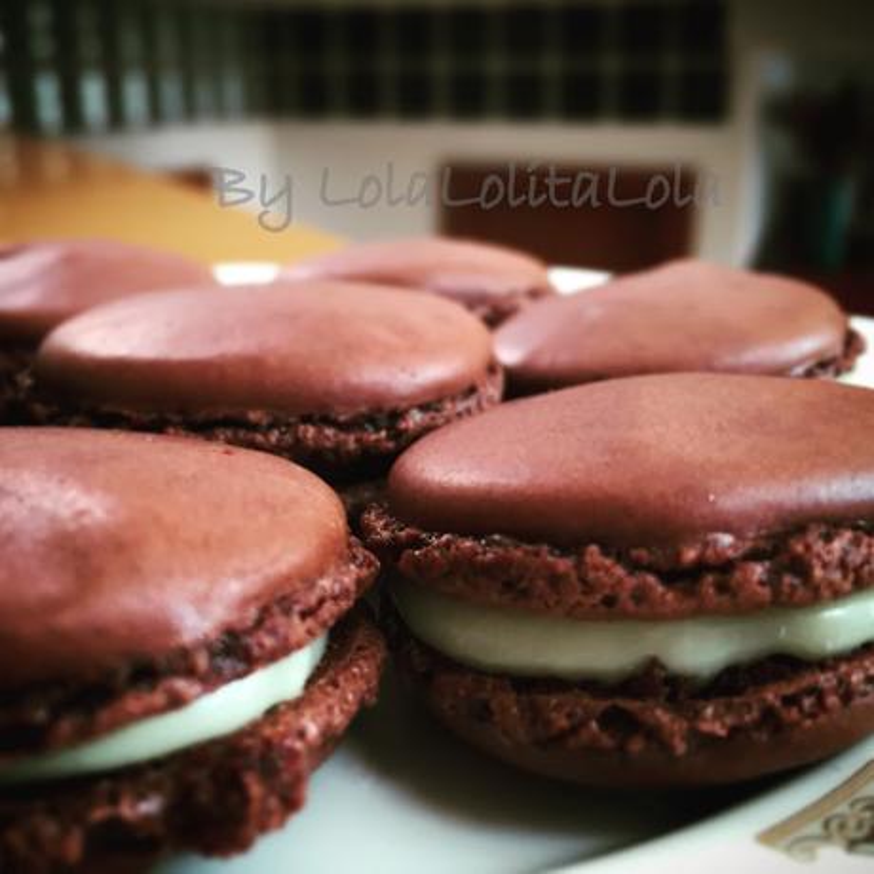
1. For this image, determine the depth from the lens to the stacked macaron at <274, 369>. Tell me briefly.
Roughly 165 millimeters.
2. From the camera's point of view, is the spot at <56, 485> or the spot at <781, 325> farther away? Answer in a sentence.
The spot at <781, 325> sits farther back.
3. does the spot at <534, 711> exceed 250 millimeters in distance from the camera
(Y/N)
N
